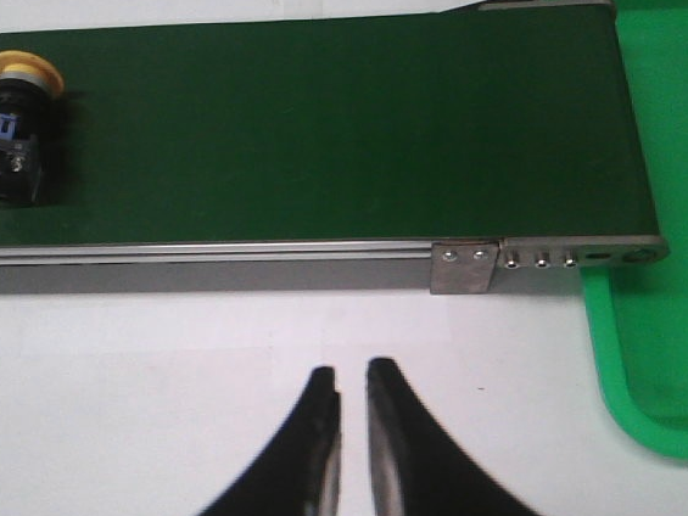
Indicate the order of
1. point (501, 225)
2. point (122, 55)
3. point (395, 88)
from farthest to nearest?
1. point (122, 55)
2. point (395, 88)
3. point (501, 225)

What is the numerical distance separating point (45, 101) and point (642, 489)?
1.225 ft

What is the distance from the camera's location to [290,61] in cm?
34.9

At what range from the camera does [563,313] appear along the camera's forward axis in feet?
1.145

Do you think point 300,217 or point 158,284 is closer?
point 300,217

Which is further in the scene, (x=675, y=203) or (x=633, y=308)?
(x=675, y=203)

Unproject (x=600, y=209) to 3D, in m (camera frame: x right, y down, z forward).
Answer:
(0.127, -0.024, 0.297)

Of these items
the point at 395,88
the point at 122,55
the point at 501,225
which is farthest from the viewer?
the point at 122,55

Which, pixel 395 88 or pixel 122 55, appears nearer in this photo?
pixel 395 88

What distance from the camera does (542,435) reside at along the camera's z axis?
324mm

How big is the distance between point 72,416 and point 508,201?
0.270 metres

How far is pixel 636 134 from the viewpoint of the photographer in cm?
31.4

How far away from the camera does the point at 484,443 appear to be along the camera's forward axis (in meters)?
0.325

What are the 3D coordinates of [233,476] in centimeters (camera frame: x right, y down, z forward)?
(-6.0, 11.8, 32.9)

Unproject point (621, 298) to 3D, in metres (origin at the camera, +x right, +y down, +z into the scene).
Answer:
(0.159, 0.023, 0.345)

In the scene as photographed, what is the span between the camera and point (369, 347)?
0.352 m

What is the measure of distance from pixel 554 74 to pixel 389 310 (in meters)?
0.163

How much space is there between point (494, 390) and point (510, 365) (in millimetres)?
17

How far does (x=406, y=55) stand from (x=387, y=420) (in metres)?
0.293

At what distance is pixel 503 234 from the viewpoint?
0.296 meters

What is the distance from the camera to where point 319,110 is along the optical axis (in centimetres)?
33.5

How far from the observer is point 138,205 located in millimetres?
321

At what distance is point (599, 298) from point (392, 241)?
0.116 metres
